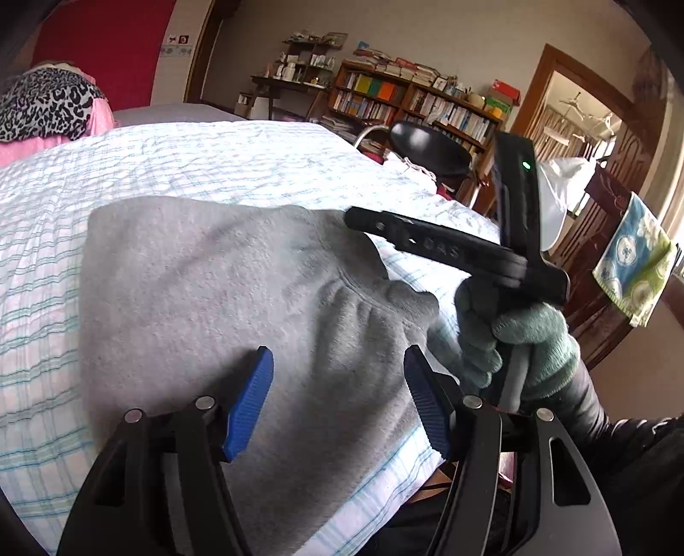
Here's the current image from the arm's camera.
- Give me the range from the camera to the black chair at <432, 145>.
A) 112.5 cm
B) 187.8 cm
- A) 112.5 cm
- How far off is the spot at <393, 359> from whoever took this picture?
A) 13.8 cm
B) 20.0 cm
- A) 13.8 cm
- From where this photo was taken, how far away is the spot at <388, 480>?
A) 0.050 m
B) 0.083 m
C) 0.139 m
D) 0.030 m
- C) 0.139 m
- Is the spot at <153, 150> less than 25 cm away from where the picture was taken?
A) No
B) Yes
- A) No
